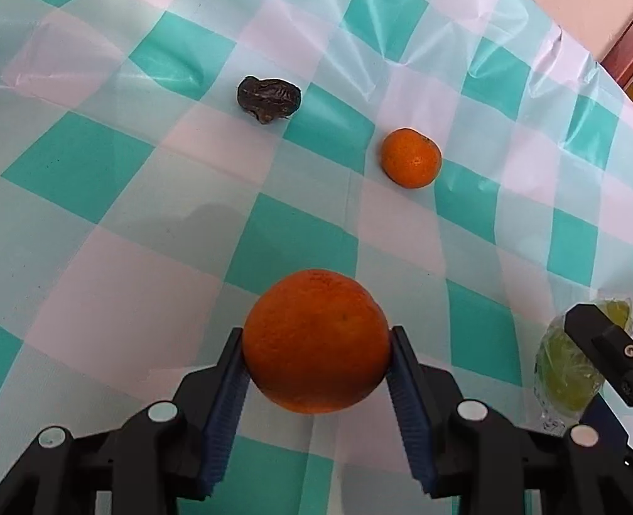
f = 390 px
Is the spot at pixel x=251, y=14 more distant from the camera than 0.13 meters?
yes
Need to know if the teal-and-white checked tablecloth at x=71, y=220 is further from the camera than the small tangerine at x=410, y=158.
no
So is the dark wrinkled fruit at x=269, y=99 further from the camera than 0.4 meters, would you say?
no
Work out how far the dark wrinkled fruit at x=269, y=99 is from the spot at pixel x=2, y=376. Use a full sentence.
The distance of the dark wrinkled fruit at x=269, y=99 from the spot at pixel x=2, y=376 is about 0.189 meters.
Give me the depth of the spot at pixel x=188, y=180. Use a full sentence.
From the look of it, the spot at pixel x=188, y=180 is 0.174 meters from the camera.
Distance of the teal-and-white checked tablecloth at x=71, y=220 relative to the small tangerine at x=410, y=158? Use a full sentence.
The real-world distance between the small tangerine at x=410, y=158 and the teal-and-white checked tablecloth at x=71, y=220 is approximately 0.195 meters.
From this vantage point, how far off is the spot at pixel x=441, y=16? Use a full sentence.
The spot at pixel x=441, y=16 lies at roughly 0.246 meters from the camera.
